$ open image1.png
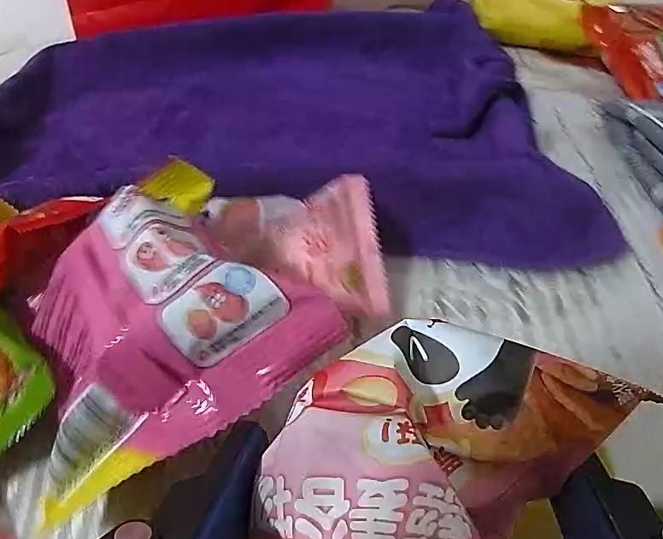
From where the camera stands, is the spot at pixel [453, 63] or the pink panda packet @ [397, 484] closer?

The pink panda packet @ [397, 484]

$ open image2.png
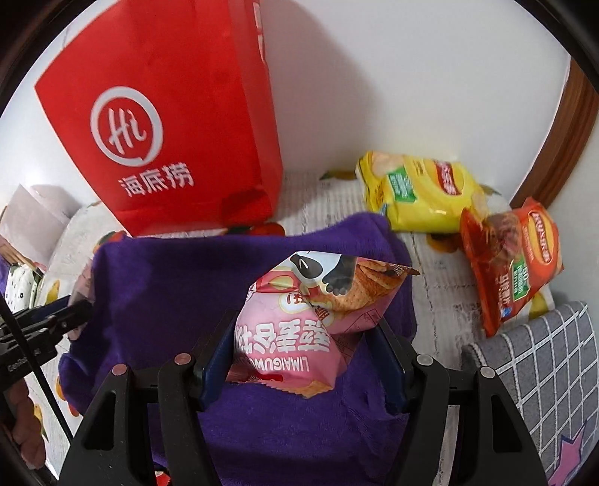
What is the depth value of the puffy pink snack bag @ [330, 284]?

9.2 centimeters

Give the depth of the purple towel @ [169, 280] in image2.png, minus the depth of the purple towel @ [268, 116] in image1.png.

-8.7 centimeters

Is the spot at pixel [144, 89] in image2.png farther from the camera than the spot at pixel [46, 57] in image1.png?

No

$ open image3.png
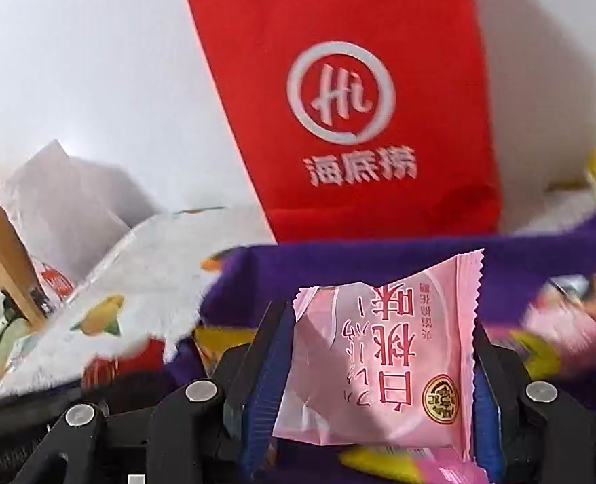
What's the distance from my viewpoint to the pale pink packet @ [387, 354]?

11.0 centimeters

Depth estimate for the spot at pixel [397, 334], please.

11.0 centimeters

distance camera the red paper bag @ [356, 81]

29.7 centimeters

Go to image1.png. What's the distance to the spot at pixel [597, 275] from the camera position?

20.2 centimeters

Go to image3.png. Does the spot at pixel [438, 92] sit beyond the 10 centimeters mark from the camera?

Yes

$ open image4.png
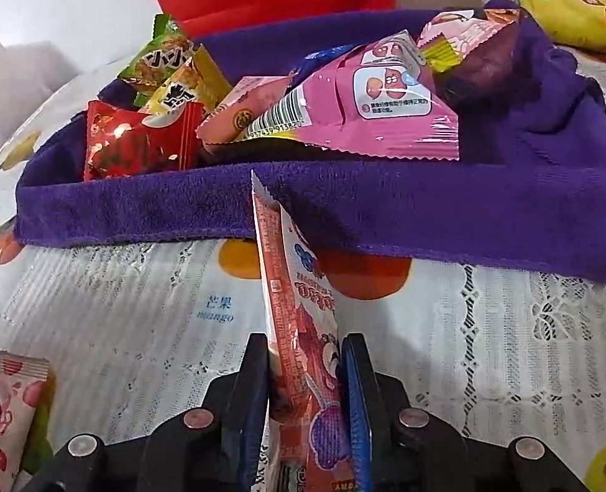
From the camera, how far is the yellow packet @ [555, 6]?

22.9 centimeters

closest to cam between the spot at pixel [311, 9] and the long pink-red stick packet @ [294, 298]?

The long pink-red stick packet @ [294, 298]

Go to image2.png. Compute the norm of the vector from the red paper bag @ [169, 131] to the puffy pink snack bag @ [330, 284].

16.9 centimeters

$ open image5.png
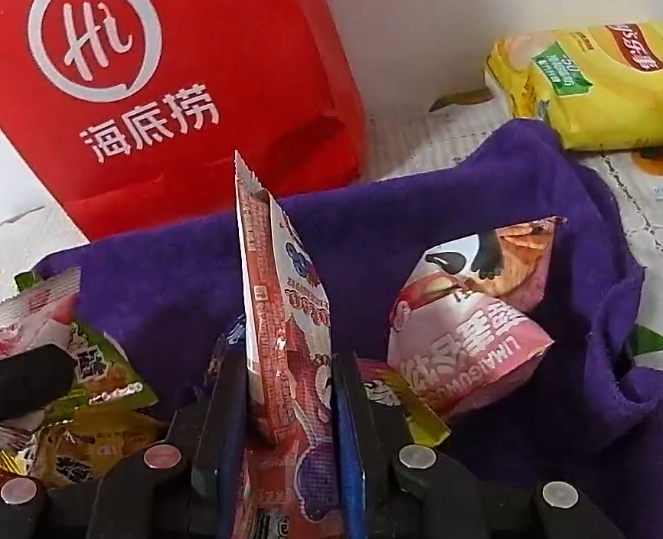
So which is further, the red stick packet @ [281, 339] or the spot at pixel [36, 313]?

The spot at pixel [36, 313]

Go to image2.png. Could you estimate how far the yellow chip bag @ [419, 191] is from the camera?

21.2 centimeters

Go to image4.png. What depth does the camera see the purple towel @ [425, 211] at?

12.9 centimeters

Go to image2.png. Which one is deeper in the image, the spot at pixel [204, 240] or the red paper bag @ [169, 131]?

The spot at pixel [204, 240]

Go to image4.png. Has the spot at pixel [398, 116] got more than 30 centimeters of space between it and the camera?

No

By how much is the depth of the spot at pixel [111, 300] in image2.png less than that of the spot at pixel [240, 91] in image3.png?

13.7 centimeters

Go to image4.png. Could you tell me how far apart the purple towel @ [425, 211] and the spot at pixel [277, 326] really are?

6.5 centimeters

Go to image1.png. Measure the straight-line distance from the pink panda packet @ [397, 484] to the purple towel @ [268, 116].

25.9 centimeters

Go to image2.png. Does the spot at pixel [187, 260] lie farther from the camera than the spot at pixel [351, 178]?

No

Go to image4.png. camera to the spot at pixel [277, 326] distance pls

10.6 centimeters

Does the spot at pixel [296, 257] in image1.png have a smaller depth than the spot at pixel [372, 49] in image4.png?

No

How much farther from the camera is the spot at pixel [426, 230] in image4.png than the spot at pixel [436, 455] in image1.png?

4.6 centimeters

